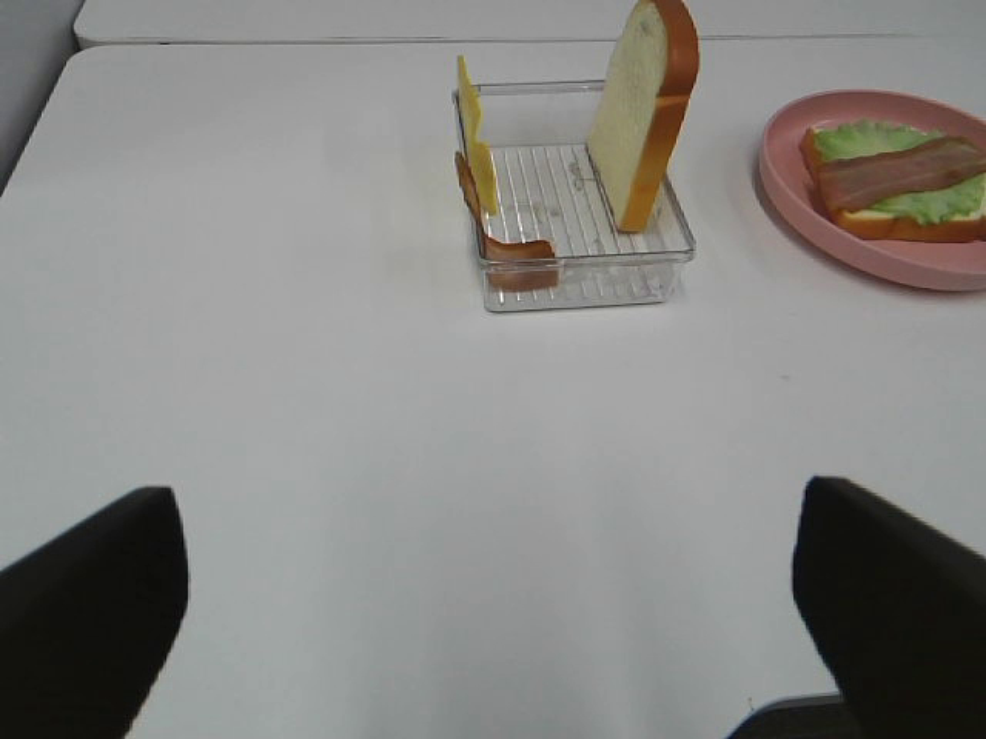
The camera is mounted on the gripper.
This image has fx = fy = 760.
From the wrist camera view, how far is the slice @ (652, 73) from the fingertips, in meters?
Approx. 0.409 m.
